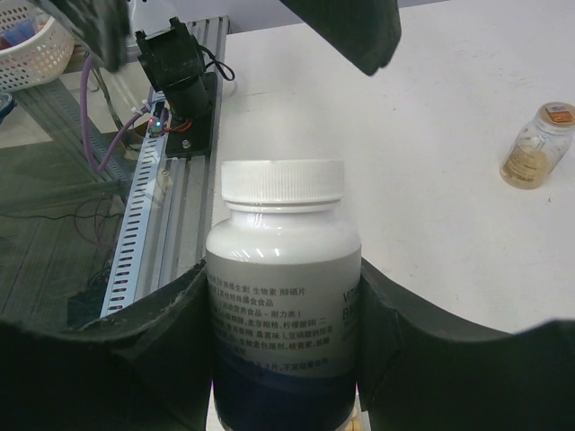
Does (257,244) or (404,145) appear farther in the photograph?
(404,145)

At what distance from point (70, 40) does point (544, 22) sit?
895mm

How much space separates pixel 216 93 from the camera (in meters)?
0.594

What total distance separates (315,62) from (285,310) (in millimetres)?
607

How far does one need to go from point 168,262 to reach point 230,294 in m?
0.359

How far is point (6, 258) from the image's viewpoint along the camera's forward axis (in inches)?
54.22

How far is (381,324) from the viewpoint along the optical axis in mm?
90

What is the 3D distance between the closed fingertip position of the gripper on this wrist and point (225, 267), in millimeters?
53

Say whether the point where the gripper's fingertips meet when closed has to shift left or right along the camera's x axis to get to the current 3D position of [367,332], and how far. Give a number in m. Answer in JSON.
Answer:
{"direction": "right", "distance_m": 0.025}

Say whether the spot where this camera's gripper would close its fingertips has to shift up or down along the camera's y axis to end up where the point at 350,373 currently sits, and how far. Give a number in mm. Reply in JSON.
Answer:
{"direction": "down", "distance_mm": 32}

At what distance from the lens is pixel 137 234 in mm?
459

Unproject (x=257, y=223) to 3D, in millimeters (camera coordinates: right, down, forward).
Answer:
(-9, 1, 98)

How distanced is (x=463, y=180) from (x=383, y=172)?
9.9cm

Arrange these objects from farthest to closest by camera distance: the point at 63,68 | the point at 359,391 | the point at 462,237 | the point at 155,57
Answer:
the point at 63,68, the point at 155,57, the point at 462,237, the point at 359,391

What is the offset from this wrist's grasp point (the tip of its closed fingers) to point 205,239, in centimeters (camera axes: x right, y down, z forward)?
(-10.4, 0.9, 29.3)

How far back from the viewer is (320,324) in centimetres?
9.8

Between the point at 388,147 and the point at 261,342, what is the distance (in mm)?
436

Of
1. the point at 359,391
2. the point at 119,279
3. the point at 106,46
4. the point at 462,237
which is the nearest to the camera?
the point at 106,46

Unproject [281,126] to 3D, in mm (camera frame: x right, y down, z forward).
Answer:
(-11, -141, 537)

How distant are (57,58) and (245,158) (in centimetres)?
47.4

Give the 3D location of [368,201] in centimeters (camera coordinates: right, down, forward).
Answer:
(10.0, -2.1, 44.0)

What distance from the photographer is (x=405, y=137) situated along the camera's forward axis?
1.615ft

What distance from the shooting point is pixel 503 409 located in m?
0.045

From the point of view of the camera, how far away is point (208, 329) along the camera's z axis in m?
0.114

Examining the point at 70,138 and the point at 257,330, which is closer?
the point at 257,330

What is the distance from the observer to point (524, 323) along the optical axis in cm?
33.8

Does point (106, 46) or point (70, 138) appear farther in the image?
point (70, 138)
